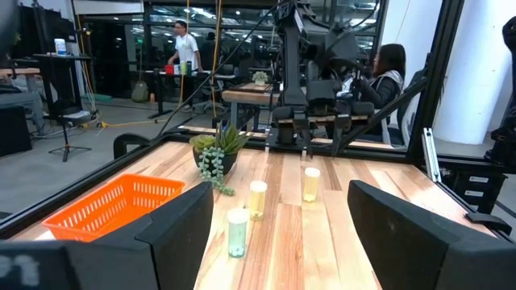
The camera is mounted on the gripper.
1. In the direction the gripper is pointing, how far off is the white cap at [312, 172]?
374 mm.
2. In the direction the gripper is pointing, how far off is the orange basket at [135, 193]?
281 mm.
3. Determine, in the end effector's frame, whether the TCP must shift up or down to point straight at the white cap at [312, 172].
Down.
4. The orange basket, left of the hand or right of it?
Left.
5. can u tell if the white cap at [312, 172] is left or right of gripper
Right.
